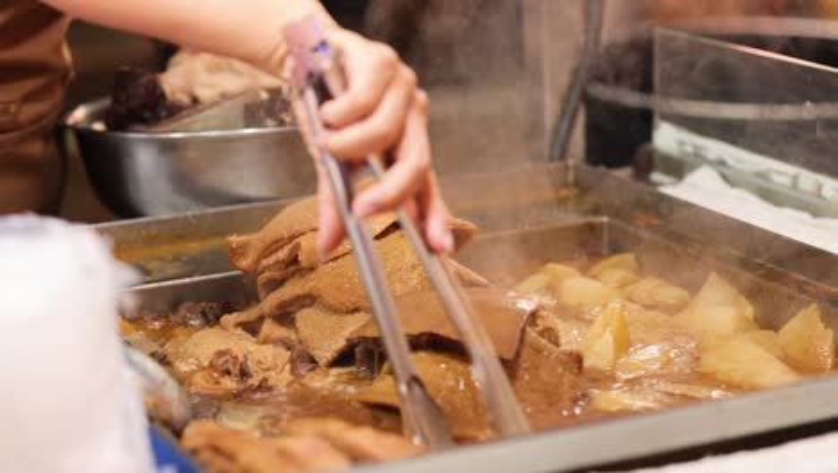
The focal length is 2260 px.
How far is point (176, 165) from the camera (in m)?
1.80
